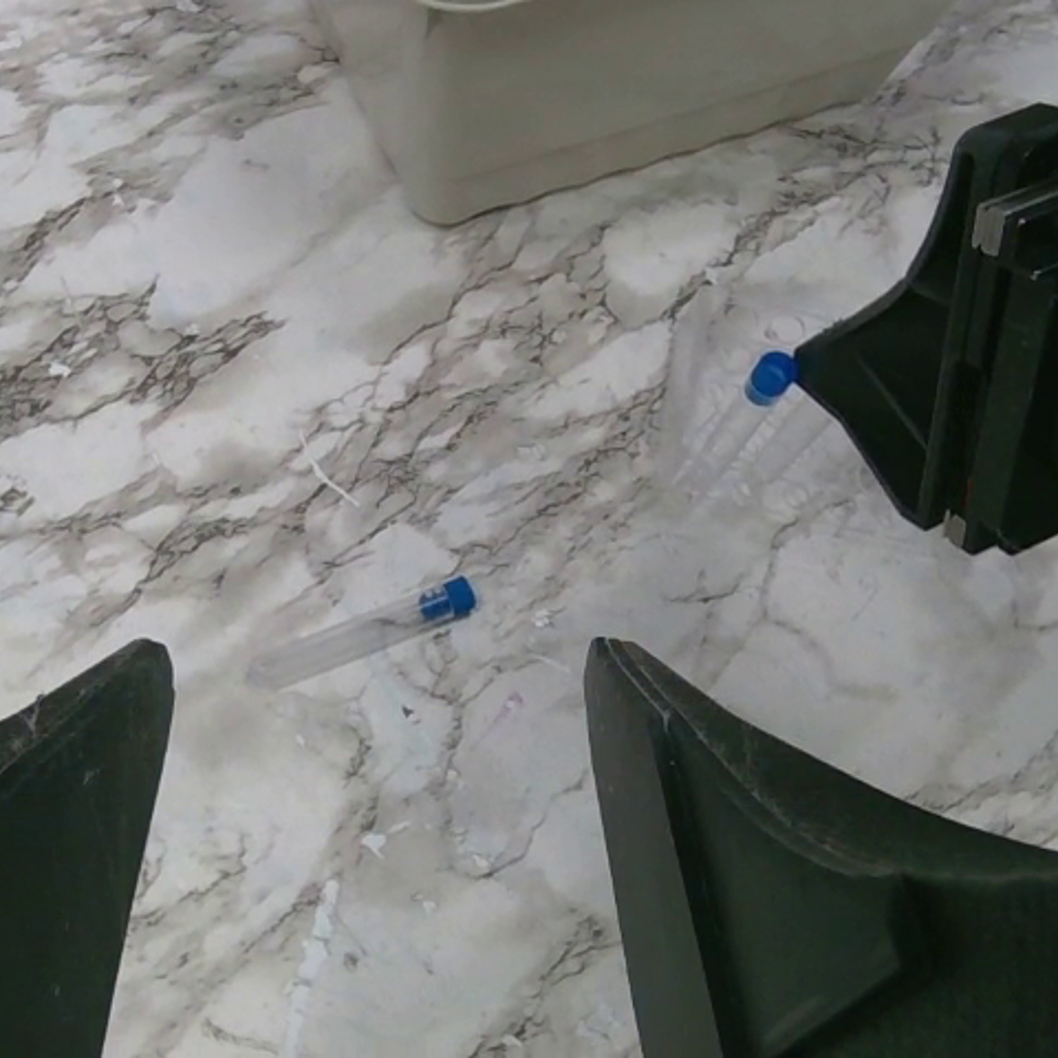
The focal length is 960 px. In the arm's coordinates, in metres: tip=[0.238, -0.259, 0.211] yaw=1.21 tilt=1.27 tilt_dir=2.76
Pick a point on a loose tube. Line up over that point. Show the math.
Loose tube: at (358, 635)
Spot straight below the gripper: (369, 817)
Offset right in the picture ≈ -0.006 m
Offset up in the picture ≈ 0.063 m
Picture right, in the arm's axes = (cos(yaw), sin(yaw)) = (cos(1.21), sin(1.21)) = (0.353, 0.936)
Picture up, in the arm's axes = (-sin(yaw), cos(yaw)) = (-0.936, 0.353)
Move = offset right × picture right + offset up × picture up = -0.006 × (0.353, 0.936) + 0.063 × (-0.936, 0.353) = (-0.061, 0.017) m
Goal = tip + move = (0.238, -0.259) + (-0.061, 0.017) = (0.177, -0.242) m
Distance to move = √((-0.061)² + 0.017²) = 0.063 m
Lined up to begin with (within 0.02 m)? 0.063 ≥ 0.02, so no
